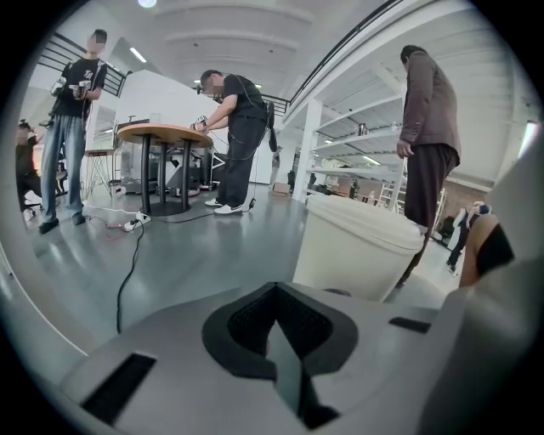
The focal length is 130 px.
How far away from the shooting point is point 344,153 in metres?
2.070

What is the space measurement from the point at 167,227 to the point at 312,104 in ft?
10.980

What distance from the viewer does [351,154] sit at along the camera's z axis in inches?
79.18

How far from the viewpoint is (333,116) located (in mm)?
2642

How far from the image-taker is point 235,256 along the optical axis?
2.234 feet

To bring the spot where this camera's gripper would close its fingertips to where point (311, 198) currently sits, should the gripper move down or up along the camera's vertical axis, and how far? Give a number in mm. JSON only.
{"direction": "up", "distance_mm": 110}

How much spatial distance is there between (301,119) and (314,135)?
1.496m

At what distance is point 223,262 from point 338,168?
185.3 cm

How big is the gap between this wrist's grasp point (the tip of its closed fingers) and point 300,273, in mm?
295

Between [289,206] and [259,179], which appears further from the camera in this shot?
[259,179]

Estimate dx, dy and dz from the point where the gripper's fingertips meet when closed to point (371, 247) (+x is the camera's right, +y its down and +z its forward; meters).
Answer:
(0.158, -0.005, 0.071)

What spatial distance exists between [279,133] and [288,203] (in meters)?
4.132

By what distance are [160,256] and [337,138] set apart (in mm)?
3384

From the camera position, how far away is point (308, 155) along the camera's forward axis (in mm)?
2473

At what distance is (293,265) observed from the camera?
686 millimetres

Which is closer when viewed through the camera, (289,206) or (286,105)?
(289,206)

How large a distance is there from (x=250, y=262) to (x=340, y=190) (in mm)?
2081

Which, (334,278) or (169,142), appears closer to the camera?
(334,278)

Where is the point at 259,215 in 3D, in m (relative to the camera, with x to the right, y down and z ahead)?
(-0.152, -0.040, 1.455)

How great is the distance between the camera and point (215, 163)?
229.8 centimetres

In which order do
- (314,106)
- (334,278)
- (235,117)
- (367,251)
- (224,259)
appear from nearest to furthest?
(367,251)
(334,278)
(224,259)
(235,117)
(314,106)

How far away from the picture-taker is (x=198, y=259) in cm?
58.6

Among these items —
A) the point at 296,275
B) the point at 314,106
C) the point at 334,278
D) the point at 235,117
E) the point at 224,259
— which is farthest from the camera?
the point at 314,106

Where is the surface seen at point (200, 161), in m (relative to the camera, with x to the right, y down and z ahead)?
(-1.245, -0.979, 1.916)

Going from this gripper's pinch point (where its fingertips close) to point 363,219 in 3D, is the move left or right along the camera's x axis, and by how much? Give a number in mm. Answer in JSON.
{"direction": "right", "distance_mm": 147}

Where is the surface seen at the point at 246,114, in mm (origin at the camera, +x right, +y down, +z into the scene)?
(-230, -926, 934)

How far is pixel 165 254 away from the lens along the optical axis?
0.546 meters
